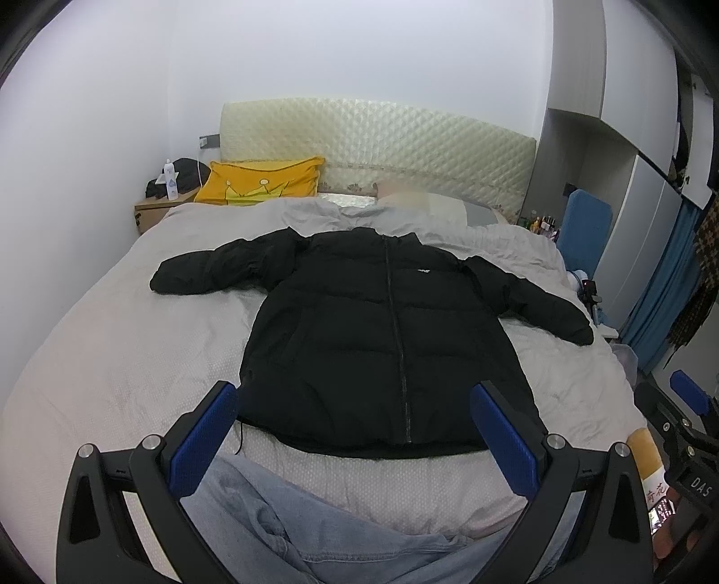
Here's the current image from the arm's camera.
- viewer distance to the surface at x=249, y=174 (inches): 47.3
- the surface at x=494, y=139 distance to camera (inches): 45.5
- the surface at x=322, y=236 distance from lens (inches): 31.3
- the surface at x=422, y=330 depth from viewpoint (inches): 21.8
- depth of the surface at x=277, y=252 (inches): 25.9
- camera range to the surface at x=358, y=360 (inches): 19.1
- the surface at x=341, y=236 camera distance (inches): 31.6
